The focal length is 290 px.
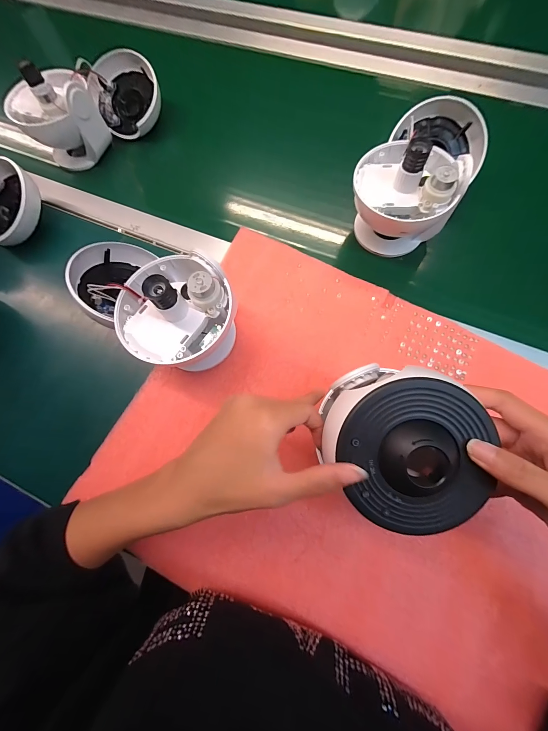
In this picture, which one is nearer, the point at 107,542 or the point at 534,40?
the point at 107,542

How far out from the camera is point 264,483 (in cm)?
18.0

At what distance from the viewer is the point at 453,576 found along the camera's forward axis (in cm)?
27.5

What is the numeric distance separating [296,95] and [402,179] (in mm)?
358

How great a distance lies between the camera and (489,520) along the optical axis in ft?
0.934

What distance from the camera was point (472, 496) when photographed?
0.190 meters

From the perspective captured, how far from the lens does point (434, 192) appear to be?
31.6 centimetres

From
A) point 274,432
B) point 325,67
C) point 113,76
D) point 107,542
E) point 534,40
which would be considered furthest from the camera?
point 534,40

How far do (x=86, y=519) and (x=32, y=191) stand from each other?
0.443m

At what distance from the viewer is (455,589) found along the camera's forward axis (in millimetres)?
273

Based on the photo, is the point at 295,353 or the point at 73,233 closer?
the point at 295,353

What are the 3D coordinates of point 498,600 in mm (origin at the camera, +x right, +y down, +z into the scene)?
(208, 217, 268)

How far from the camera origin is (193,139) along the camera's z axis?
52.5 cm

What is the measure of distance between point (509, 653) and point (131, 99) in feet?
2.782

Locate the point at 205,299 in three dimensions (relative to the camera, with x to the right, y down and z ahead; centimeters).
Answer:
(-6.6, -6.4, 28.1)

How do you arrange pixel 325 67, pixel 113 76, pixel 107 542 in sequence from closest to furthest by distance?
1. pixel 107 542
2. pixel 113 76
3. pixel 325 67

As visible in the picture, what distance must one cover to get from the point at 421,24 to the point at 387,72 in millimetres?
1141

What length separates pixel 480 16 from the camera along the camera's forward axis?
1044 mm

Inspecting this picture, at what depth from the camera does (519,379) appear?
0.321m

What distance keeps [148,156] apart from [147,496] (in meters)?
0.563

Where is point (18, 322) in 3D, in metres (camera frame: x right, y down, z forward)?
(-0.343, -0.058, 0.390)

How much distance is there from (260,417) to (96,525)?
0.503 feet
